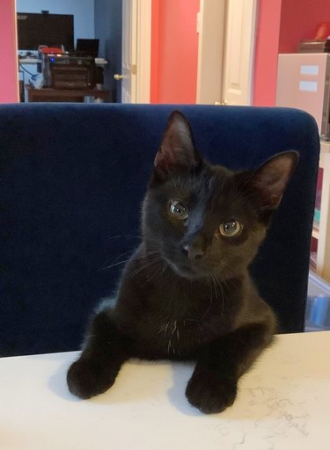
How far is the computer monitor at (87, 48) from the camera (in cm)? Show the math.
Endpoints: (75, 48), (98, 48)
Real size ≈ 28.1 cm
Size in pixels = 98 − 75 = 23 px
Focal length ≈ 550 px
Distance = focal length × real size ÷ size in pixels = 550 × 28.1 ÷ 23 = 672.0 cm
